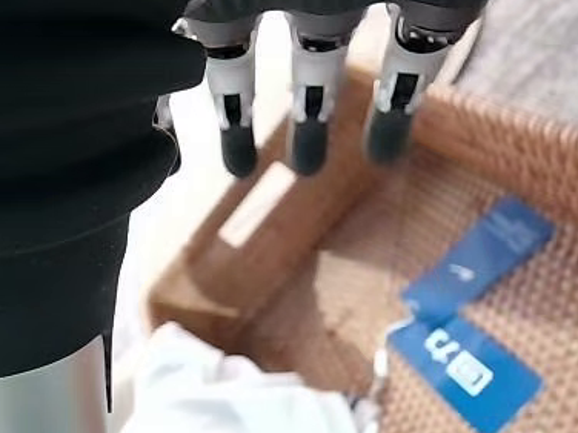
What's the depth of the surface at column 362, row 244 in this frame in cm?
43.8
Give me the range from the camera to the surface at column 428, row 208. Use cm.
41.4
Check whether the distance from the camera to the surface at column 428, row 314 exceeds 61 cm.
no
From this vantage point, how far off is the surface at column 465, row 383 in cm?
30.3
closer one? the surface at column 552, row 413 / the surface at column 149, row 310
surface at column 552, row 413
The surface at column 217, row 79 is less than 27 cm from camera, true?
yes
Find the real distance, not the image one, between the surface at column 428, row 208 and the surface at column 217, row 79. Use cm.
30.4
